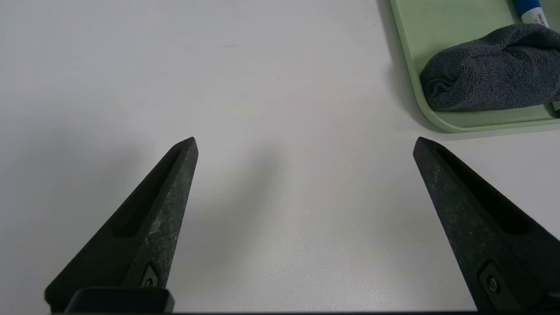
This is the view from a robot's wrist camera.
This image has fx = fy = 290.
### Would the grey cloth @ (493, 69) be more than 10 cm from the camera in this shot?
yes

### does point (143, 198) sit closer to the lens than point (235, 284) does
yes

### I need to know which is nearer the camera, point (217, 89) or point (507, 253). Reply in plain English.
Of point (217, 89) and point (507, 253), the lower depth value goes to point (507, 253).

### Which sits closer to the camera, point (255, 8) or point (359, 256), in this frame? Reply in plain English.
Between point (255, 8) and point (359, 256), the one closer to the camera is point (359, 256).

